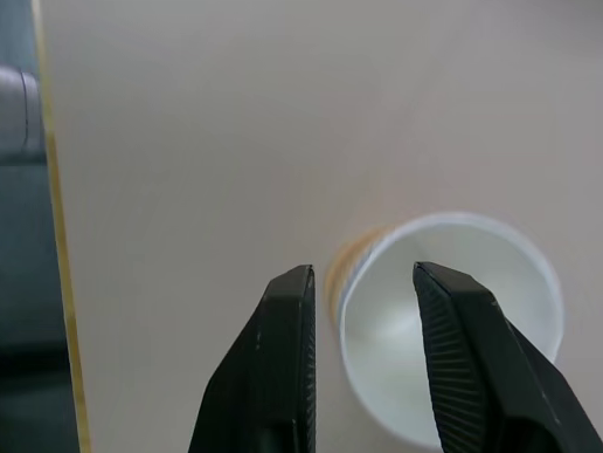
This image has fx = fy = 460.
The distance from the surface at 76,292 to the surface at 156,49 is 12.6 centimeters.
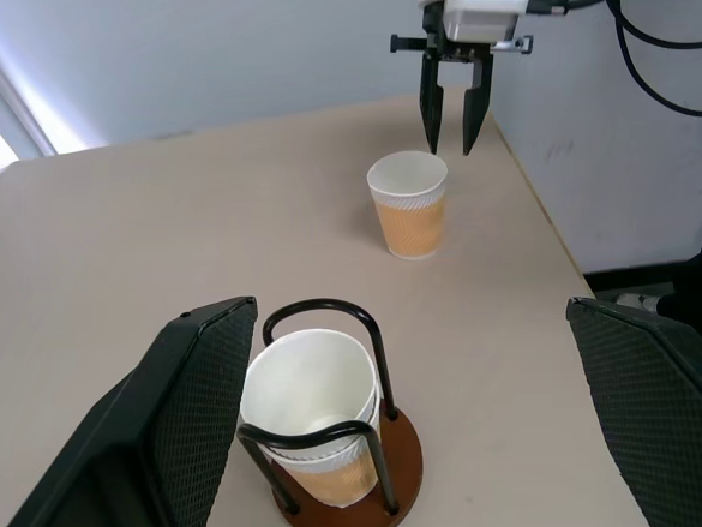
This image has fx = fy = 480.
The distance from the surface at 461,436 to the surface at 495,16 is 27.6 centimeters.
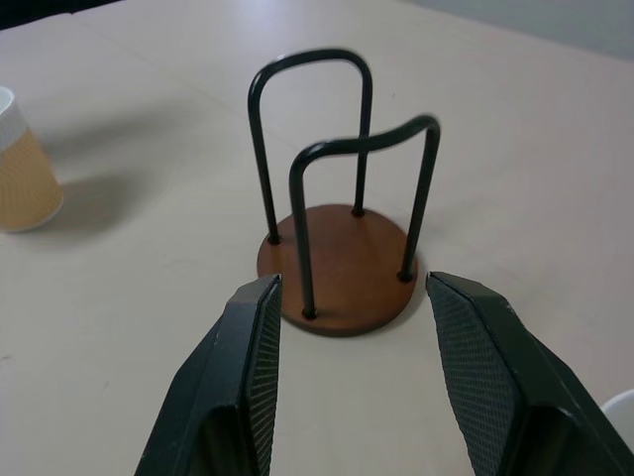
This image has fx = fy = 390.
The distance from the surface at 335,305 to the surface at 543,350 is 16.0 centimeters.
